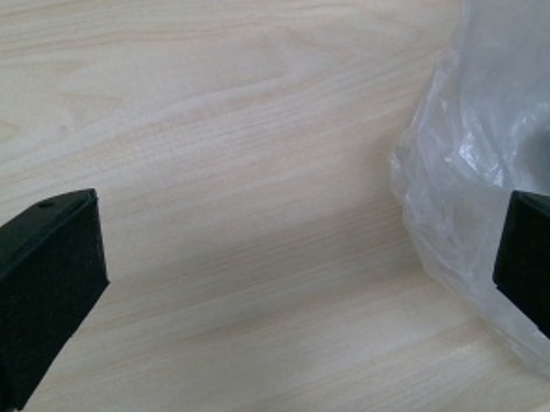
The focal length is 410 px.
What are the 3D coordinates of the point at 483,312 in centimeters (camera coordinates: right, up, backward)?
(8.2, -4.2, -16.0)

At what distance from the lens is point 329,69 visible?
184mm

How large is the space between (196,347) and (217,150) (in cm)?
7.9

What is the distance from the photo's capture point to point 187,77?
176mm

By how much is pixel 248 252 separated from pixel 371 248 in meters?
0.051

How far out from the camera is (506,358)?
0.541 ft

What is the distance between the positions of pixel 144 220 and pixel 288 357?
3.05 inches

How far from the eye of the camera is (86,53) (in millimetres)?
173

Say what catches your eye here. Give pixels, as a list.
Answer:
- bag (509, 120)

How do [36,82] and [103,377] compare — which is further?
[36,82]

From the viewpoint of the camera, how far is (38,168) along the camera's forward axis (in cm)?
16.1

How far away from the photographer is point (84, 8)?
0.582 ft

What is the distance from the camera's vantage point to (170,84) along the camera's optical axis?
17.4 centimetres

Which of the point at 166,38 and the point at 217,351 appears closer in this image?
the point at 217,351

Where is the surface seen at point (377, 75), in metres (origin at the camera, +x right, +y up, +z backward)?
(0.047, 0.060, -0.186)

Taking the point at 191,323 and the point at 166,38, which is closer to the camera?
the point at 191,323

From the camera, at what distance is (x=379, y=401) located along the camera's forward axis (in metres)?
0.156

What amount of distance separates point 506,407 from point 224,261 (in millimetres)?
126
